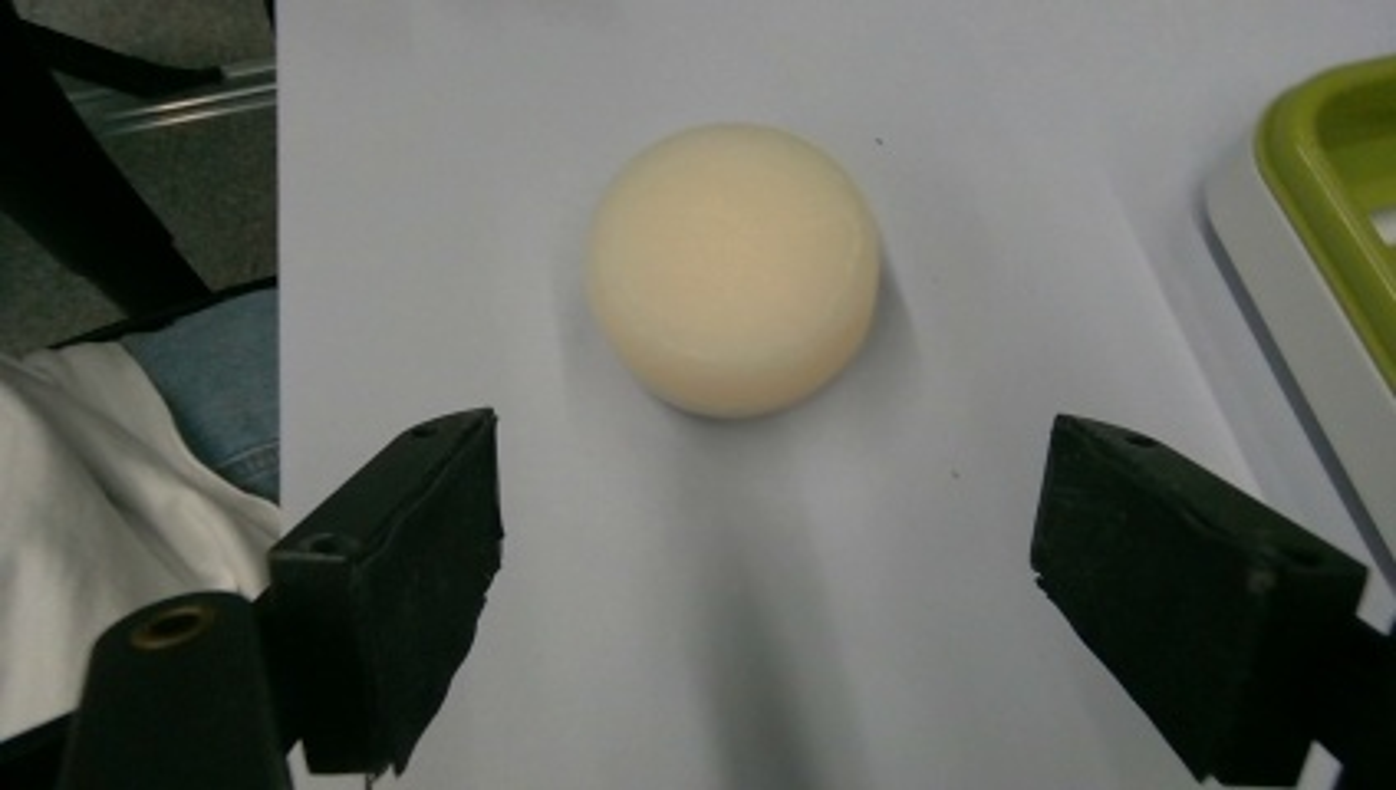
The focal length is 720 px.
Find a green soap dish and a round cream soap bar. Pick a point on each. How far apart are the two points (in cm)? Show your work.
Green soap dish: at (1328, 248), depth ≈ 14.8 cm
Round cream soap bar: at (732, 264), depth ≈ 14.8 cm
Offset across the image ≈ 12.4 cm
Depth offset = 14.8 − 14.8 = 0.0 cm
Straight-line distance = √(offset across the image² + depth offset²) = √(12.4² + 0.0²) = 12.4 cm
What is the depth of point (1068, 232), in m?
0.188
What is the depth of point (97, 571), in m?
0.234
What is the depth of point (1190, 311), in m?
0.178
